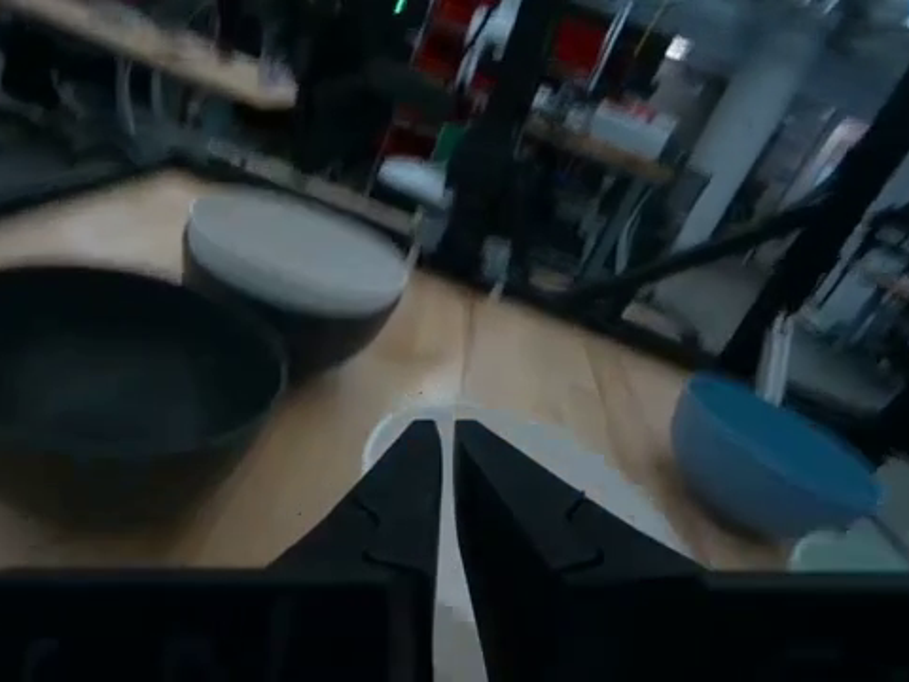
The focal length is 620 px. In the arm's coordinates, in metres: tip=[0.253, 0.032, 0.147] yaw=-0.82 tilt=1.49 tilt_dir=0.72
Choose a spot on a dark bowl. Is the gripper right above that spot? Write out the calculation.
Dark bowl: at (95, 381)
Spot straight below the gripper: below the image
Gap right in the image ≈ -0.124 m
Gap up in the image ≈ 0.181 m
Image right, in the arm's axes = (cos(yaw), sin(yaw)) = (cos(-0.82), sin(-0.82)) = (0.682, -0.731)
Image up, in the arm's axes = (-sin(yaw), cos(yaw)) = (0.731, 0.682)
Move = gap right · image right + gap up · image up = -0.124 · (0.682, -0.731) + 0.181 · (0.731, 0.682) = (0.048, 0.214) m
Target = tip + move = (0.253, 0.032) + (0.048, 0.214) = (0.301, 0.246) m
Length of the move = √(0.048² + 0.214²) = 0.219 m
Lined up (within 0.02 m)? 0.219 ≥ 0.02, so no
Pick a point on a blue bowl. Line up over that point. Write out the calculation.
Blue bowl: at (773, 472)
Spot straight below the gripper: below the image
Gap right in the image ≈ 0.292 m
Gap up in the image ≈ 0.244 m
Image right, in the arm's axes = (cos(yaw), sin(yaw)) = (cos(-0.82), sin(-0.82)) = (0.682, -0.731)
Image up, in the arm's axes = (-sin(yaw), cos(yaw)) = (0.731, 0.682)
Move = gap right · image right + gap up · image up = 0.292 · (0.682, -0.731) + 0.244 · (0.731, 0.682) = (0.378, -0.047) m
Target = tip + move = (0.253, 0.032) + (0.378, -0.047) = (0.631, -0.015) m
Length of the move = √(0.378² + (-0.047)²) = 0.381 m
Lined up already (within 0.02 m)? 0.381 ≥ 0.02, so no
